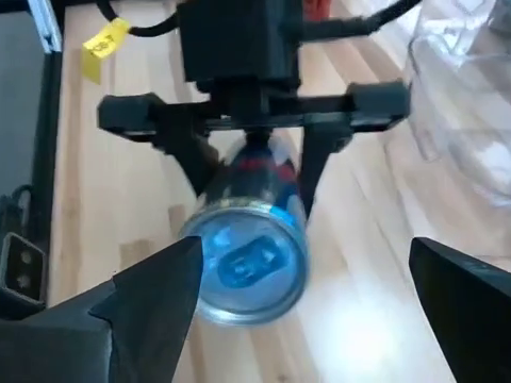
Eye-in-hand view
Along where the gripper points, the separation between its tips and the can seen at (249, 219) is 0.018 meters.
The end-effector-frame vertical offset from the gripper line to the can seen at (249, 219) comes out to 0.003 meters up.
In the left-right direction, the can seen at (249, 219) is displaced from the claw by 0.019 meters left.
